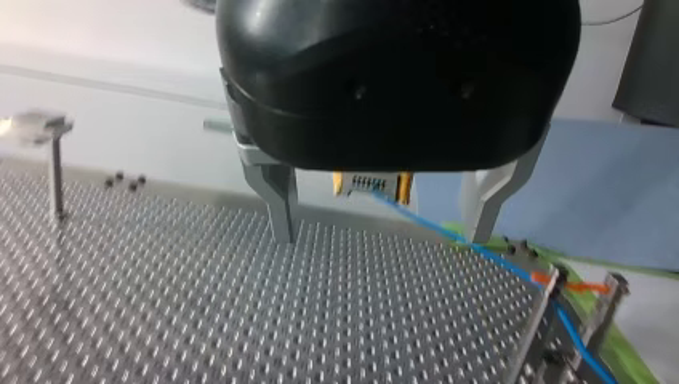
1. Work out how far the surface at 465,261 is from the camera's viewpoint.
Roughly 589 millimetres.
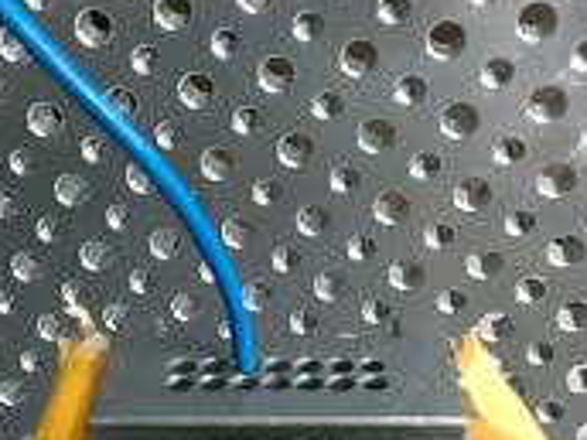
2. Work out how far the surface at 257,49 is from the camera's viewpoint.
Roughly 242 millimetres.
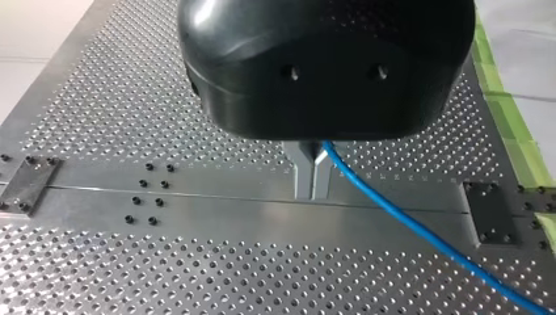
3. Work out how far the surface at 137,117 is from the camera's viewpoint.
Roughly 644 millimetres.
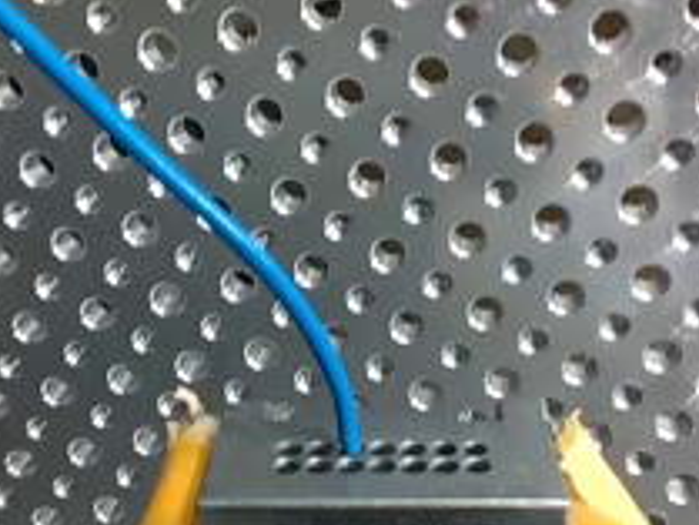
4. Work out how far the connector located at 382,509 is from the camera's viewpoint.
Roughly 108 millimetres.
